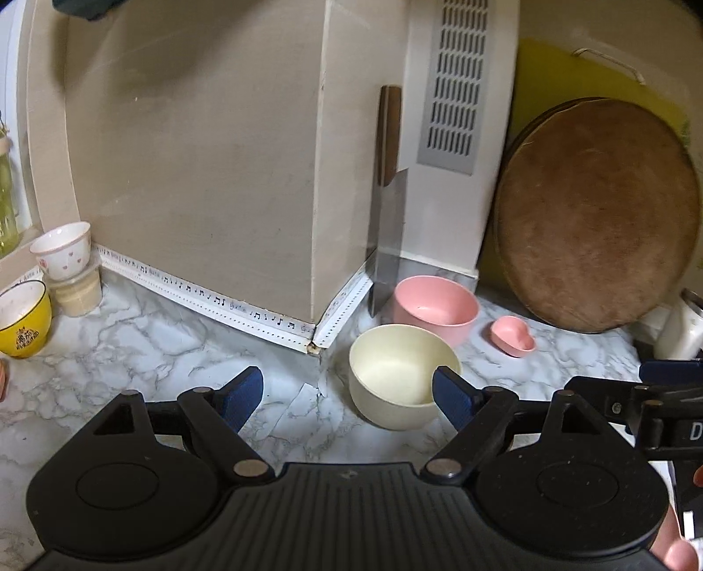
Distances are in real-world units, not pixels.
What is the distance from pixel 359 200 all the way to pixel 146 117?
25.9 centimetres

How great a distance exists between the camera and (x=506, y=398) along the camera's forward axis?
91 millimetres

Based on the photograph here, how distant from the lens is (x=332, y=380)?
35.9 centimetres

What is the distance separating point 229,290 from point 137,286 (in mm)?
178

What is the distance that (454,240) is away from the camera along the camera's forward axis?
18.51 inches

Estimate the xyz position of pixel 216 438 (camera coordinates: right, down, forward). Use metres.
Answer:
(-0.032, 0.035, 0.070)

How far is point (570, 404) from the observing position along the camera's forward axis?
7.9cm

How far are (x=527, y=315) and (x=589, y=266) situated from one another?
0.14 meters

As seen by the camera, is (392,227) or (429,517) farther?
(392,227)

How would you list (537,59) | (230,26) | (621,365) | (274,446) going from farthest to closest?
(621,365), (537,59), (274,446), (230,26)

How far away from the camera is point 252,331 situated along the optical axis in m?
0.34

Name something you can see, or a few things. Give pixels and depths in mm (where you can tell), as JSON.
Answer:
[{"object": "yellow cup", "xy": [21, 324]}, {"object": "marble desk", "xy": [132, 352], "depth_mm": 355}, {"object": "white cup", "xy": [61, 250]}, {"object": "cream bowl", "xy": [401, 376], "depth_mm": 373}]

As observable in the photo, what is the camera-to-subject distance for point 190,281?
0.37m

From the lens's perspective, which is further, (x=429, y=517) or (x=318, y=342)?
(x=318, y=342)

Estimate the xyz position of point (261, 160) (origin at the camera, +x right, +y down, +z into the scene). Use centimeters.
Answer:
(-7.1, -10.9, 25.0)

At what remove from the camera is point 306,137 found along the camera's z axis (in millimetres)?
227

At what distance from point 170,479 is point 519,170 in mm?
450

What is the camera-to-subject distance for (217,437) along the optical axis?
0.230ft
